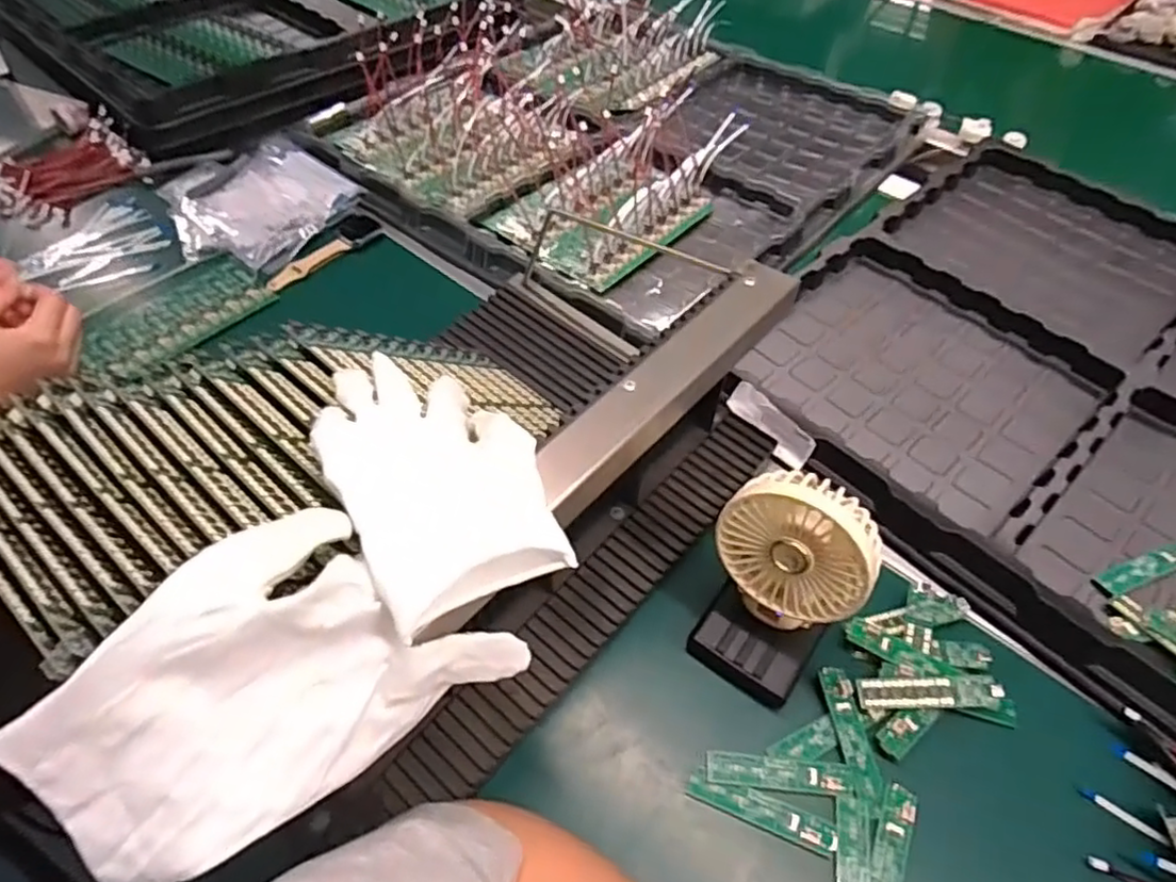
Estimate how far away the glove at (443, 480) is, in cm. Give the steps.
Opposite edges: (375, 352), (486, 597)
Actual size: about 13.2 cm
Size in the image = sqrt((486 - 375)^2 + (597 - 352)^2) = 269 px
Focal length: about 690 px
Distance = focal length * actual size / size in the image = 690 * 13.2 / 269 = 33.9 cm
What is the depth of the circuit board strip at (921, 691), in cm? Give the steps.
Opposite edges: (857, 694), (1004, 691)
Actual size: about 9.1 cm
Size in the image = sqrt((1004 - 857)^2 + (694 - 691)^2) = 147 px
Distance = focal length * actual size / size in the image = 690 * 9.1 / 147 = 42.7 cm
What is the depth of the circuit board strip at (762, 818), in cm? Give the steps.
Opposite edges: (688, 778), (836, 844)
Actual size: about 9.3 cm
Size in the image = sqrt((836 - 688)^2 + (844 - 778)^2) = 162 px
Distance = focal length * actual size / size in the image = 690 * 9.3 / 162 = 39.6 cm
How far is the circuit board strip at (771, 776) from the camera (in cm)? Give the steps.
Opposite edges: (704, 766), (855, 783)
Actual size: about 8.9 cm
Size in the image = sqrt((855 - 704)^2 + (783 - 766)^2) = 152 px
Distance = focal length * actual size / size in the image = 690 * 8.9 / 152 = 40.4 cm
